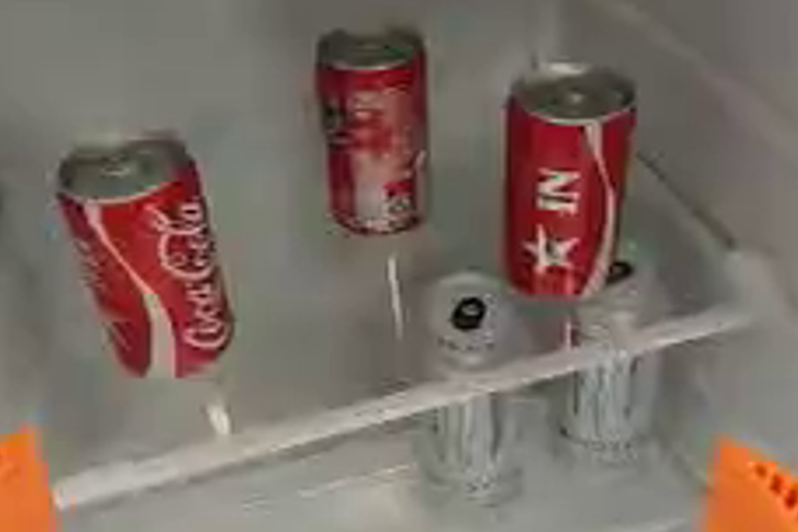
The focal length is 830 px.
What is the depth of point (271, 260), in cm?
61.0
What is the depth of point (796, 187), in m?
0.382
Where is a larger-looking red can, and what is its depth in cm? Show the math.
Pixel: (369, 71)
Opposite edges: (371, 33), (371, 232)
Size in pixels = 232 − 33 = 199 px
True size ≈ 10.6 cm
Depth = focal length × true size / size in pixels = 830 × 10.6 / 199 = 44.2 cm
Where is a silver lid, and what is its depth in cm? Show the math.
Pixel: (572, 96)
Opposite edges: (512, 94), (631, 94)
Size in pixels = 631 − 512 = 119 px
True size ≈ 5.2 cm
Depth = focal length × true size / size in pixels = 830 × 5.2 / 119 = 36.3 cm
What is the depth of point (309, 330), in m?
0.648
